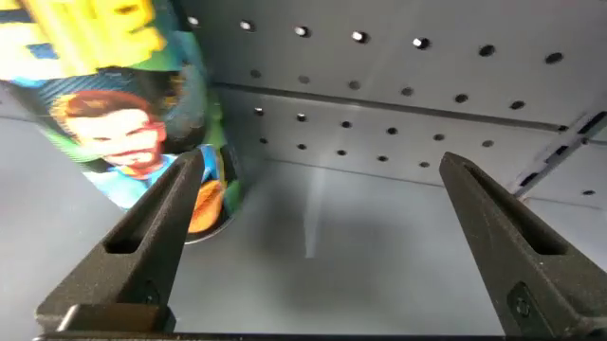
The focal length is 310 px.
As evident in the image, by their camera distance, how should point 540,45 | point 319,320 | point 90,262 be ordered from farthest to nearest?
point 319,320 > point 540,45 > point 90,262

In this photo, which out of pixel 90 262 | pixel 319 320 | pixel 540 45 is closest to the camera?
pixel 90 262

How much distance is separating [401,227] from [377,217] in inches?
0.65

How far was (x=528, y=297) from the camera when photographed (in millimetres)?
72

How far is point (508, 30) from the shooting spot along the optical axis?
117mm

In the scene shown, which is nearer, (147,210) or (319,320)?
(147,210)

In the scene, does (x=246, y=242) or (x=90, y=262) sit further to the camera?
(x=246, y=242)

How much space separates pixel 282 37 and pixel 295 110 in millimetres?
45

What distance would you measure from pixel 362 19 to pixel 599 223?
0.211m

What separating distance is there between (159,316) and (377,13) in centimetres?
12.4

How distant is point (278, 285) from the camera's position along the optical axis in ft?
0.577

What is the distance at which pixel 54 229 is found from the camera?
19.9 centimetres

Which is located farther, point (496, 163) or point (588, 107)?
point (496, 163)

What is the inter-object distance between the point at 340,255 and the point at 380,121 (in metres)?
0.083

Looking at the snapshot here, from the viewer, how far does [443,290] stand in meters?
0.173

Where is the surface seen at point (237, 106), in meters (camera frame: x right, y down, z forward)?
(-0.038, -0.038, 0.181)

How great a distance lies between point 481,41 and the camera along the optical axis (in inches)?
4.83

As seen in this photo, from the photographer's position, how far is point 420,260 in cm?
18.4

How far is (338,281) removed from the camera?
17.7cm

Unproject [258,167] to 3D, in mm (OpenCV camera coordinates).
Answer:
(-31, -2, 219)

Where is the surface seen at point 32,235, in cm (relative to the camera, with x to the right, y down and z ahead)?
(-17.7, 4.3, 19.8)

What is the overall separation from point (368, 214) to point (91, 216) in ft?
0.608

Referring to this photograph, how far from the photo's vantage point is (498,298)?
8.4 cm
